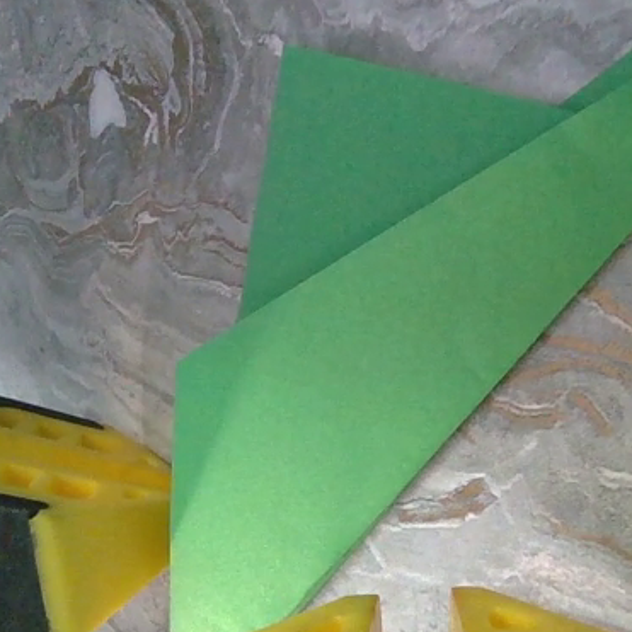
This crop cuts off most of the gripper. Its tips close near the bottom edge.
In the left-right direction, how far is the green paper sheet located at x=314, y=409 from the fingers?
left by 0.8 inches
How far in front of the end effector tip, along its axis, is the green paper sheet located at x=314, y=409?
about 1.9 inches
